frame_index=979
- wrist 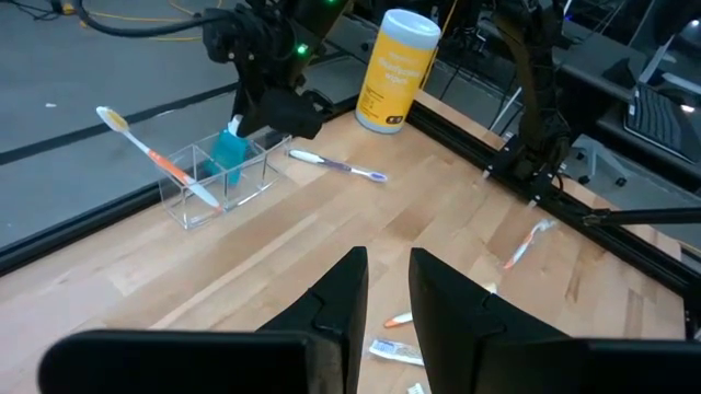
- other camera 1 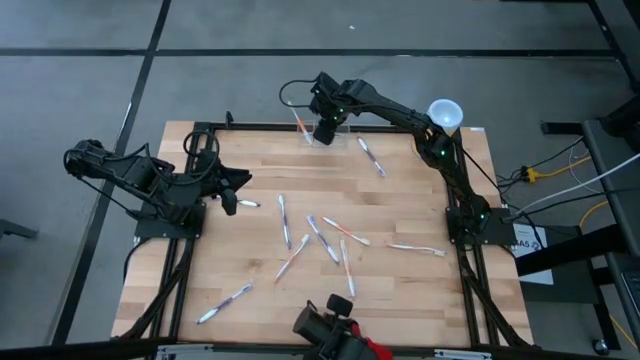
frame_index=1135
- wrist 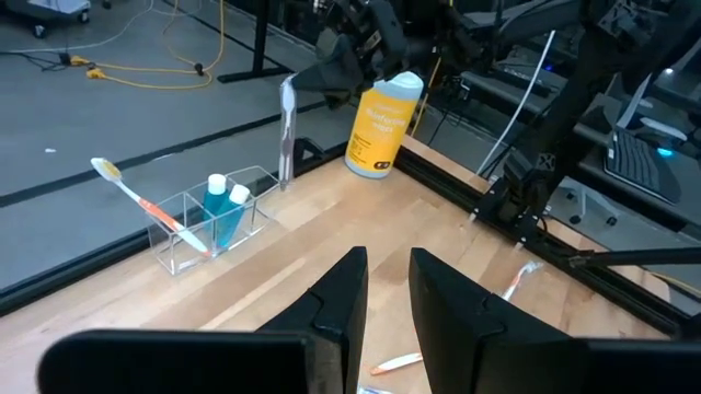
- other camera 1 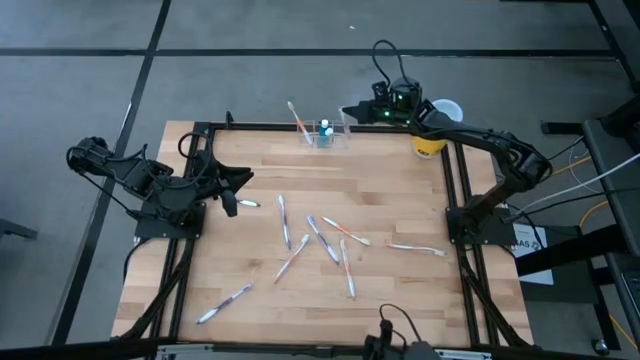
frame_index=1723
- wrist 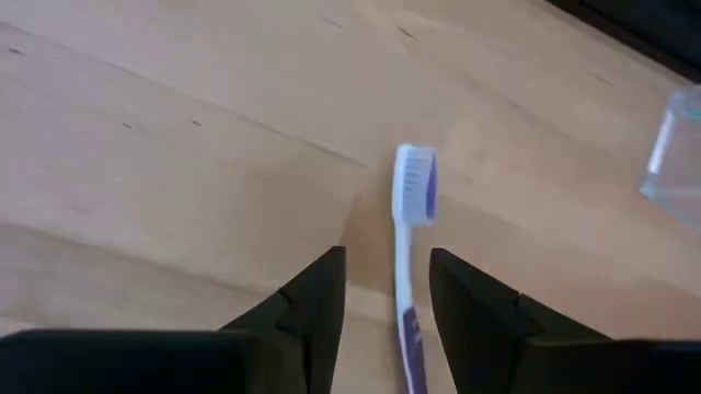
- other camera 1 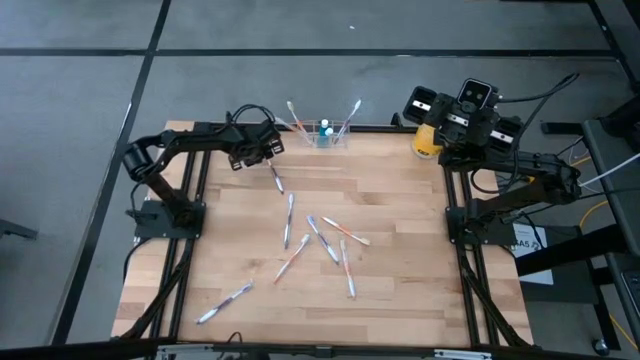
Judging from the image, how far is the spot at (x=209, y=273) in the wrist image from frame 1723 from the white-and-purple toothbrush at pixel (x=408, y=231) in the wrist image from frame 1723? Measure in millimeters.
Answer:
79 millimetres.
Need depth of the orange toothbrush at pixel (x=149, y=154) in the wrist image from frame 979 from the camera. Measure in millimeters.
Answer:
409 millimetres.
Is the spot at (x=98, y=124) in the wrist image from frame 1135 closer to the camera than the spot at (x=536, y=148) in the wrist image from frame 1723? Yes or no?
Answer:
No.
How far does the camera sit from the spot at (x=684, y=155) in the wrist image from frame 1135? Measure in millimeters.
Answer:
1283 millimetres.
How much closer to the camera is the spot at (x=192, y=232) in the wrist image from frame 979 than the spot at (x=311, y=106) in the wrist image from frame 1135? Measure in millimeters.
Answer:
2483 millimetres.
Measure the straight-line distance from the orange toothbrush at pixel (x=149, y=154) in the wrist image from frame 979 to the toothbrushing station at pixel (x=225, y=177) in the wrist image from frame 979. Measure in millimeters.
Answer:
94 millimetres.
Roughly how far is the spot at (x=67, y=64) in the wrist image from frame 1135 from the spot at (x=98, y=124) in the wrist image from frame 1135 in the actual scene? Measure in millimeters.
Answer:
828 millimetres.
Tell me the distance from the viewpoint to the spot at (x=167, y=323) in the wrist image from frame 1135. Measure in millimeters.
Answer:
417 millimetres.
